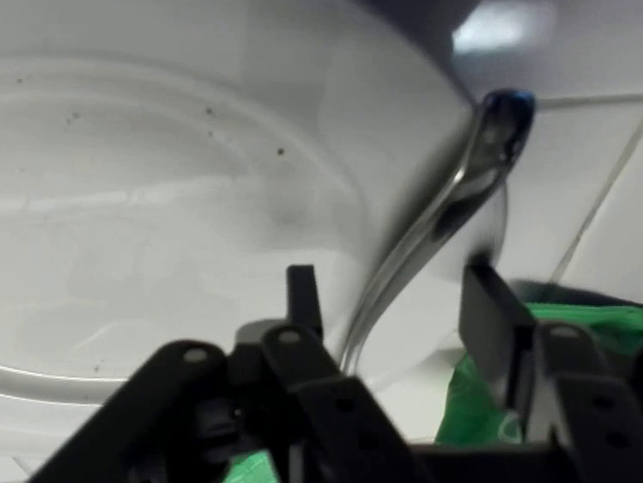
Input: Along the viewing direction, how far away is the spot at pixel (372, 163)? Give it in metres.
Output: 0.145 metres
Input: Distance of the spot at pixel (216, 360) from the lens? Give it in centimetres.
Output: 11.6 centimetres
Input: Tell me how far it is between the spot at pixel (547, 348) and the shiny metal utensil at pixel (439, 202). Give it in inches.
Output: 1.8 inches
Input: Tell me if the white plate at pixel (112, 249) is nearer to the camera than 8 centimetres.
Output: No
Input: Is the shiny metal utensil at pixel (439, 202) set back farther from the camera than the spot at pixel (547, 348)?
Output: Yes
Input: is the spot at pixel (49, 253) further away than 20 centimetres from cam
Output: No
